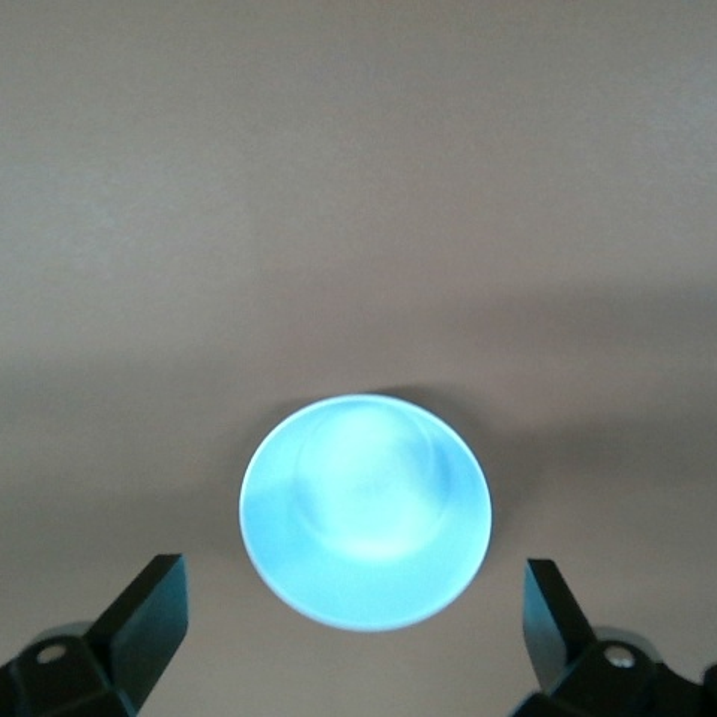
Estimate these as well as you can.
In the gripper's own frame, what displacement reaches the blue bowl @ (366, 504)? 5 mm to the left; 37 mm down; 151 mm forward
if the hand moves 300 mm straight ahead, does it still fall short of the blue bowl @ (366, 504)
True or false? false
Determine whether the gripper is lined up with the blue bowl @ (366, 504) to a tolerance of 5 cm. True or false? true
